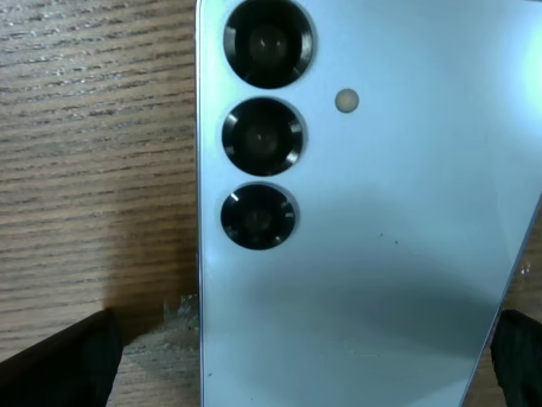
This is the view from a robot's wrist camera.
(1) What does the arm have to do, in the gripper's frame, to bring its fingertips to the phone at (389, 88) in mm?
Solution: right: 15 / up: 59 / forward: 0
